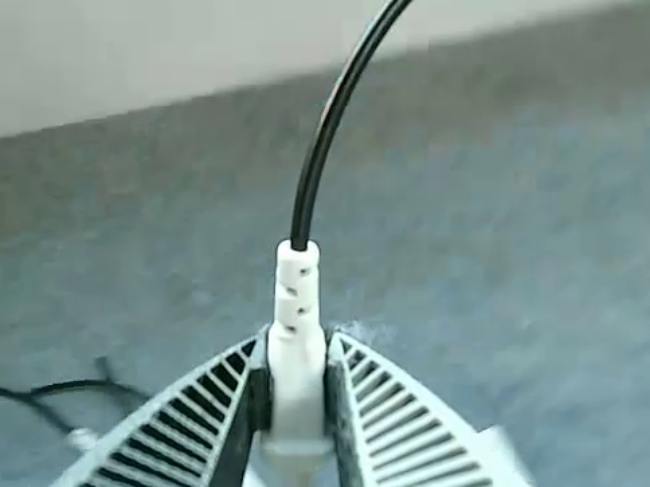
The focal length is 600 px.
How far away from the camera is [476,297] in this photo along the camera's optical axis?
38.2 centimetres

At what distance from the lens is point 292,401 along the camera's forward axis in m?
0.12

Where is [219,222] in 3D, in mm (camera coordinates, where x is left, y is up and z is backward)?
(74, 15, -424)

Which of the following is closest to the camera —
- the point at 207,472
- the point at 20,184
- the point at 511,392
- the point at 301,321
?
the point at 207,472

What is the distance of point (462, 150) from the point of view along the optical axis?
1.452 ft

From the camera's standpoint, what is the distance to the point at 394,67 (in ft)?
1.61

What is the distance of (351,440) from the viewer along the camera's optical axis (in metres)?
0.10

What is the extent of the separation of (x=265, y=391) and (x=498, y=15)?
473 mm

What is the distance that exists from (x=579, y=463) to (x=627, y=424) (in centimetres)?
3.6

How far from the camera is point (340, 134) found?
0.46m

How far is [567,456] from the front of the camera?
331mm

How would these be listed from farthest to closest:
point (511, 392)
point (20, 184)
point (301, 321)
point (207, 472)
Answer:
point (20, 184) > point (511, 392) > point (301, 321) > point (207, 472)

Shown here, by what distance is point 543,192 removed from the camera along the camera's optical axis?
41.9 centimetres

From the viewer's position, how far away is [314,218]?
0.42m

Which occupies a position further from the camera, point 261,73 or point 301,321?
point 261,73

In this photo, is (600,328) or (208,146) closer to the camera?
(600,328)

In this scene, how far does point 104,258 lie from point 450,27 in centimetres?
33.2

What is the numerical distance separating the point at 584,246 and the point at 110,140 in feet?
1.16

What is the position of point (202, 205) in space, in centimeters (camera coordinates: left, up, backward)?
(8.8, 2.7, -43.3)

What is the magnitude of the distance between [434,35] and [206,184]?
0.23 meters

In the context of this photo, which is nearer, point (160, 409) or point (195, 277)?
point (160, 409)

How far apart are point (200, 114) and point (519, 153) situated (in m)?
0.24

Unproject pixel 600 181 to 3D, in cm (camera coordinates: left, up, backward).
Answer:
(-18.6, 4.1, -42.0)
